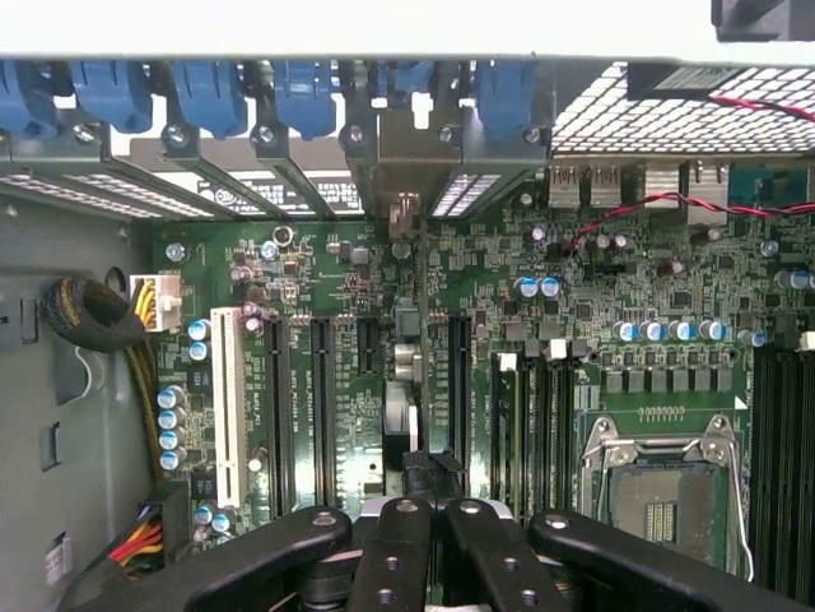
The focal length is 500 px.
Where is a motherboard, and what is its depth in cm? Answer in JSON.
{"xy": [578, 370], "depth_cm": 22.9}
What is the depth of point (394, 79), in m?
0.108
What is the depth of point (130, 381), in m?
0.215
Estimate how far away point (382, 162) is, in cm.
11.7
